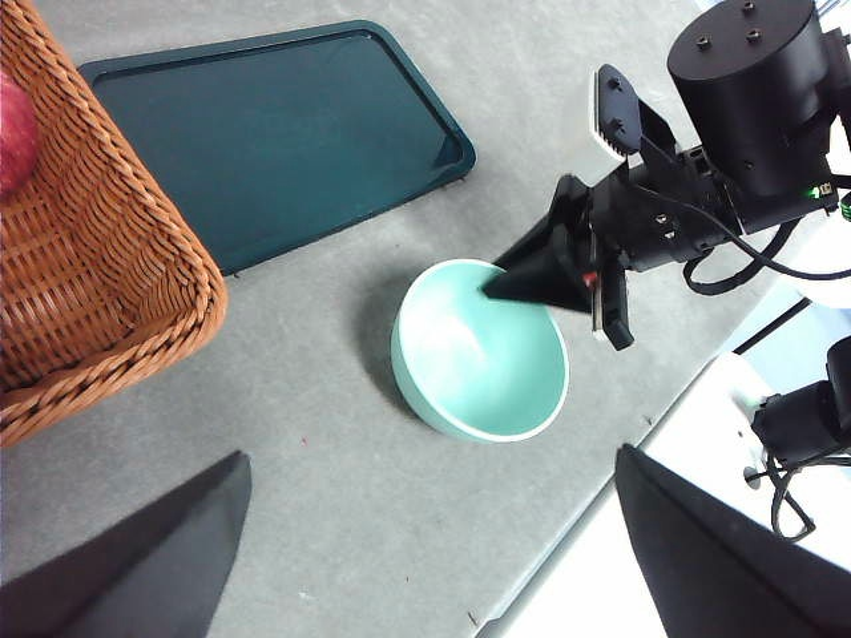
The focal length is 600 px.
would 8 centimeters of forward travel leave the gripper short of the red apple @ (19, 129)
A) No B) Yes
B) Yes
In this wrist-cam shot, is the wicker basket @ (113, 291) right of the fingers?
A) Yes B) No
B) No
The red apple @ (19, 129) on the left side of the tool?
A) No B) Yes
B) Yes
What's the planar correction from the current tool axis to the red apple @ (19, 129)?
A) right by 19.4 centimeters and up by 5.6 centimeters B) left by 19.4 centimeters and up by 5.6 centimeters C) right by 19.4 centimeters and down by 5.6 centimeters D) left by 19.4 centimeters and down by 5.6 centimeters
B) left by 19.4 centimeters and up by 5.6 centimeters
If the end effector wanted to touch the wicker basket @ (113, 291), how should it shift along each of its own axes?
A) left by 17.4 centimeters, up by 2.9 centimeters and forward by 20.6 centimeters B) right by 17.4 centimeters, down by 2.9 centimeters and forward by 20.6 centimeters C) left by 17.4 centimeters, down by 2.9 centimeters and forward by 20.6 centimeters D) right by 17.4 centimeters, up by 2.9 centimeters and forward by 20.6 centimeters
C) left by 17.4 centimeters, down by 2.9 centimeters and forward by 20.6 centimeters
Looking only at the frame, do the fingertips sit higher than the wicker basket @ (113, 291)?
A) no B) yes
A) no
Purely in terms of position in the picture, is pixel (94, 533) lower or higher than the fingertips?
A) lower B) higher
A) lower
